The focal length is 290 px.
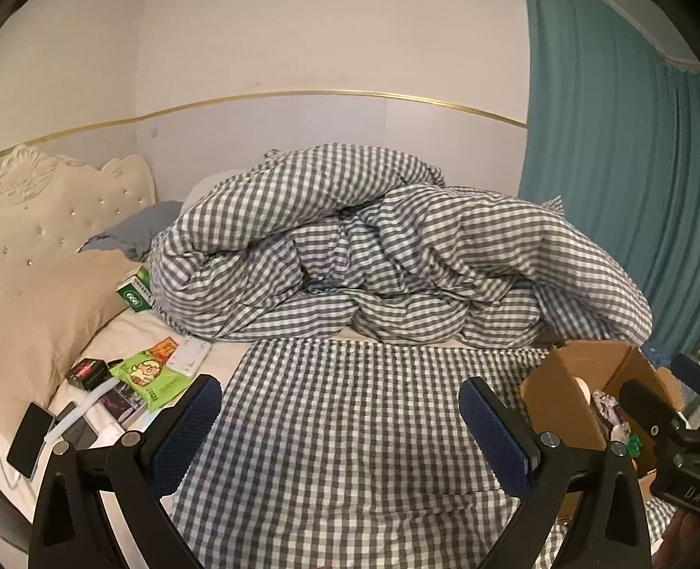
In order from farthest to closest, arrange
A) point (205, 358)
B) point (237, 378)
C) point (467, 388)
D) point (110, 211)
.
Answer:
1. point (110, 211)
2. point (205, 358)
3. point (237, 378)
4. point (467, 388)

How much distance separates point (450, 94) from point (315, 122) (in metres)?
0.645

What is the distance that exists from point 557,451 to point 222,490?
405 millimetres

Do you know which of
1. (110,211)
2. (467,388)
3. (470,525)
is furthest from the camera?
(110,211)

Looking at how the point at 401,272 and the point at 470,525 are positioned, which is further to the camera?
the point at 401,272

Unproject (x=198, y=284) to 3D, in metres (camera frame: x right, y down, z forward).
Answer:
(-0.249, -0.002, 0.432)

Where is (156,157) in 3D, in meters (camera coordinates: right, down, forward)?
(-1.059, -0.719, 1.227)

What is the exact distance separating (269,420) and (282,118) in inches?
49.52

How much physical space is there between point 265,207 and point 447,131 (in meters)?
1.103

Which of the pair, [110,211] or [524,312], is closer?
[524,312]

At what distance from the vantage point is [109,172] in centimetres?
93.6

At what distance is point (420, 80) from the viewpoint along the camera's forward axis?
104.8 centimetres

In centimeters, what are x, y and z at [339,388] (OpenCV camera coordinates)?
(-1.8, 18.7, 50.1)

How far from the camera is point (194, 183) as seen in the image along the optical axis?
1321 millimetres

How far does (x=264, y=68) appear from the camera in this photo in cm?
103.2

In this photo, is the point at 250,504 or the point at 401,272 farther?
the point at 401,272

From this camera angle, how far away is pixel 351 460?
36.6cm

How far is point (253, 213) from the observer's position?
44.3 cm

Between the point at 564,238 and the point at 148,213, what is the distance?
1462mm

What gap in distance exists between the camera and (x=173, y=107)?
3.595 feet

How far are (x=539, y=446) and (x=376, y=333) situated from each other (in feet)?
1.783

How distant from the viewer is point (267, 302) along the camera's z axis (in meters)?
0.564

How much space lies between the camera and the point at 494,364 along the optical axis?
1.786 feet
